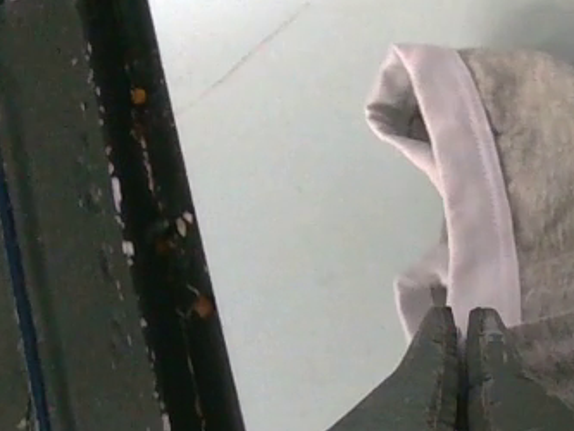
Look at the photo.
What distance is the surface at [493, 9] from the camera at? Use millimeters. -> 277
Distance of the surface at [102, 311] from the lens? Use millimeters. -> 346
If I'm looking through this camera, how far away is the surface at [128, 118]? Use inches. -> 14.1
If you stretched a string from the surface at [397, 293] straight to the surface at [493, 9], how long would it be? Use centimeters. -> 11.5
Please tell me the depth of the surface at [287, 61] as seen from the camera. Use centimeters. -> 31.8
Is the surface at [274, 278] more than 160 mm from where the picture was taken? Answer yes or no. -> Yes
